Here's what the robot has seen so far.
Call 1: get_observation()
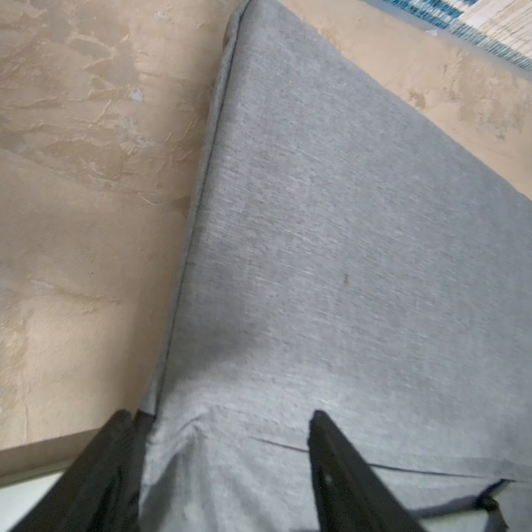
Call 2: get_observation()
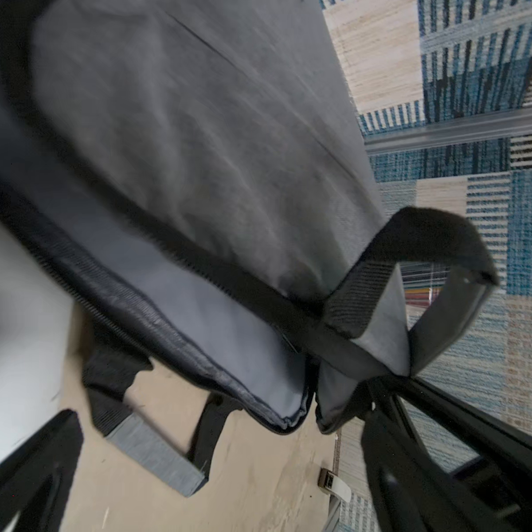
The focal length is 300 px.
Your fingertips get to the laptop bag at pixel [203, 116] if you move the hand 0.008 m to the left, 0.082 m up and 0.059 m forward.
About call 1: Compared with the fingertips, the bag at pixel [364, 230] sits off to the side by 0.077 m to the right.
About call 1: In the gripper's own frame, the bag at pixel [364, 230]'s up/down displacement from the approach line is 0.027 m up.
